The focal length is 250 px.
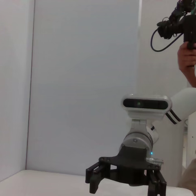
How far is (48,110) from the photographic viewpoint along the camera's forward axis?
2.945 feet

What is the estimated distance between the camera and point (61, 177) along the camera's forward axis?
840 millimetres

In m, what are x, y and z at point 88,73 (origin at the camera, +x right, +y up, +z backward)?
(-0.034, 0.085, -0.869)

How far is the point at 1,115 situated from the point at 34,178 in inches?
9.42

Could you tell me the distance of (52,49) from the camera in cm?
89.3

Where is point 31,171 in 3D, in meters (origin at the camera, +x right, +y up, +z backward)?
(-0.240, -0.266, -0.897)

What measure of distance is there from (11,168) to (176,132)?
2.990 ft

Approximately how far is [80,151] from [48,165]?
0.432 ft

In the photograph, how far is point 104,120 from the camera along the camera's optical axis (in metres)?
0.861

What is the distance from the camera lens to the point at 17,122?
83.6 centimetres

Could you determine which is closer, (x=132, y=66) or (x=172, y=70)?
(x=132, y=66)

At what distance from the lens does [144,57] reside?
126.5 cm

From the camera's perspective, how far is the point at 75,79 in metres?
0.878

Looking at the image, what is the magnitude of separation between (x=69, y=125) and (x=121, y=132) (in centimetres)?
18.8

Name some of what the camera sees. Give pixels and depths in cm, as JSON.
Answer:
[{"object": "white wall panel", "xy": [82, 81], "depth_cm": 87.4}]

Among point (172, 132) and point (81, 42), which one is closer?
point (81, 42)

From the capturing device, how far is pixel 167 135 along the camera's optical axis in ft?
4.498
